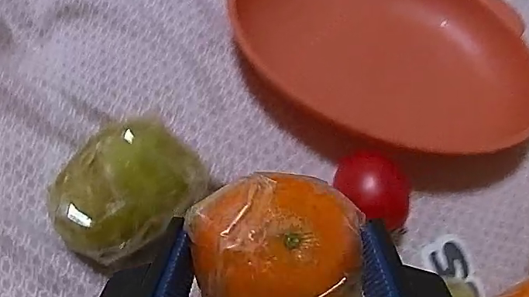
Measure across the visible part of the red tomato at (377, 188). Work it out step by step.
Physical span: about 3.1 cm
Edge pixels: (346, 157), (407, 217)
Span in pixels = sqrt((407 - 346)^2 + (217 - 157)^2) = 86 px
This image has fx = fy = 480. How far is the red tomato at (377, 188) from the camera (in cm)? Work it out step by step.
Depth = focal length * physical span / span in pixels = 480 * 3.1 / 86 = 17.3 cm
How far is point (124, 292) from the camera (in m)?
0.088
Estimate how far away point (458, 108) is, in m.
0.220
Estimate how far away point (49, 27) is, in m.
0.191
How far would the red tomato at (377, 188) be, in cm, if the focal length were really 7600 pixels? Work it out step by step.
Depth = focal length * physical span / span in pixels = 7600 * 3.1 / 86 = 274.0 cm
